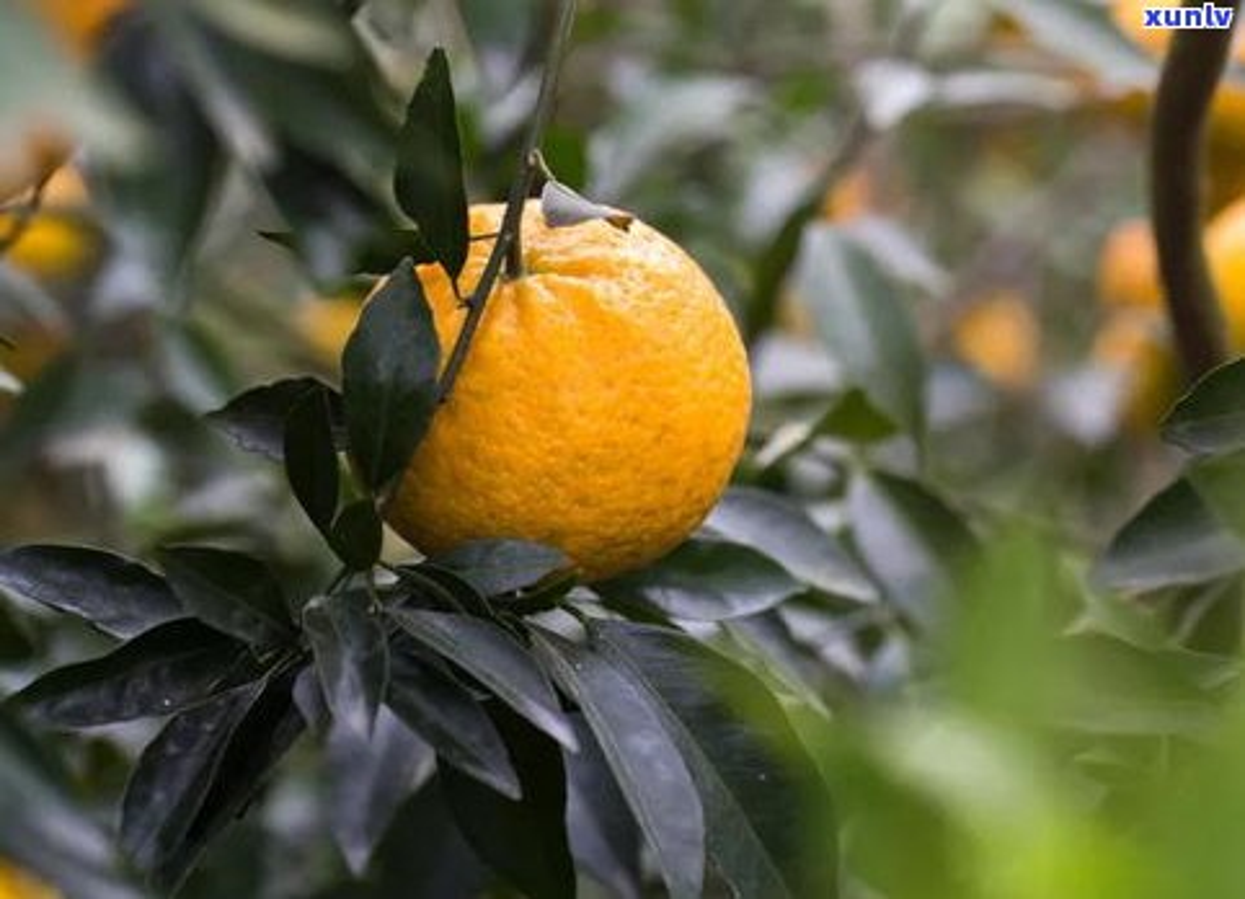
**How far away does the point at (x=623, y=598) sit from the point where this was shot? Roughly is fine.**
About 28 inches.

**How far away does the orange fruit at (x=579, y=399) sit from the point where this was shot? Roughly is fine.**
About 26 inches.

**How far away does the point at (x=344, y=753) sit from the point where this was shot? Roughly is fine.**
About 32 inches.

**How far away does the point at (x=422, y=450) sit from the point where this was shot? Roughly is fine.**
About 26 inches.

